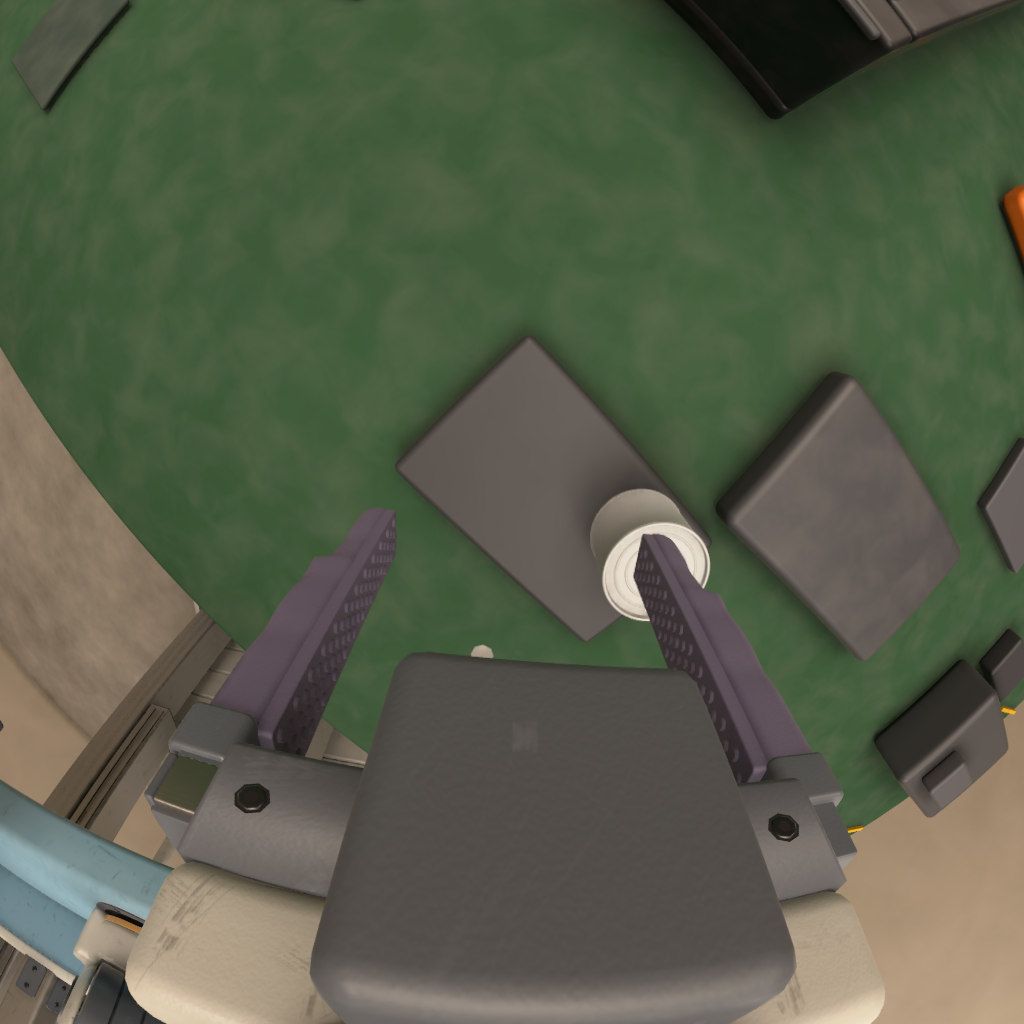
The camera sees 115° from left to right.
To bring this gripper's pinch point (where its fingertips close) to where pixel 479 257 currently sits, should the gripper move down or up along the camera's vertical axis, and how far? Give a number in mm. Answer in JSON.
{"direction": "up", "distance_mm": 190}

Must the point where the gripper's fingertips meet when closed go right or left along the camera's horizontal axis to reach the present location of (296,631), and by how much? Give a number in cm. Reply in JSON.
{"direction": "left", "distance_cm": 4.7}

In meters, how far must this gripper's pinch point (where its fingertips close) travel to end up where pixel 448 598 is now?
0.276

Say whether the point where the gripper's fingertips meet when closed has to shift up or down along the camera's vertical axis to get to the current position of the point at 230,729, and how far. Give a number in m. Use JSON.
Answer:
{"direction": "down", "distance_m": 0.024}

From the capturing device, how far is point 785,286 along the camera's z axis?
0.328 metres

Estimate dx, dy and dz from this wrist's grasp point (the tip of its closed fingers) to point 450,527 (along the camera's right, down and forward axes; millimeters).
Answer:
(-51, 2, 238)

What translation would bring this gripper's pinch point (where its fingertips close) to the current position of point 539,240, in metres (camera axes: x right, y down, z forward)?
(0.017, -0.201, 0.155)

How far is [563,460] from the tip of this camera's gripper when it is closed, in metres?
0.202

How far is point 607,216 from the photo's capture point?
1.035 feet

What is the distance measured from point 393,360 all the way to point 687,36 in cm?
35.1

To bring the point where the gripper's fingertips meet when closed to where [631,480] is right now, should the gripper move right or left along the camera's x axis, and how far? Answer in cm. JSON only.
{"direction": "right", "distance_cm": 8.6}

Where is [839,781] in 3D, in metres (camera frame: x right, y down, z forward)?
(0.465, 0.383, 0.550)

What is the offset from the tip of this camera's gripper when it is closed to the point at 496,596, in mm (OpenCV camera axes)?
(-15, 61, 262)

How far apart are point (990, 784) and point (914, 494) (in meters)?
2.010

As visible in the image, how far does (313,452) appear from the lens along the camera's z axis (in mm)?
383

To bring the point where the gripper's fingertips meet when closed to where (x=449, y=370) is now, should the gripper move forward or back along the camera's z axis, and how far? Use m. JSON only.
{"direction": "forward", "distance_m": 0.191}

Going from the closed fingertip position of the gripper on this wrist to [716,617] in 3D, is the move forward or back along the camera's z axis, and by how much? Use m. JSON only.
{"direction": "back", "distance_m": 0.050}

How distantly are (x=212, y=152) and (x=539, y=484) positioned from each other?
1.251ft

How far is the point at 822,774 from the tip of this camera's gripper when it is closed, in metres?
0.117

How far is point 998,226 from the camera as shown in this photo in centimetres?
28.1
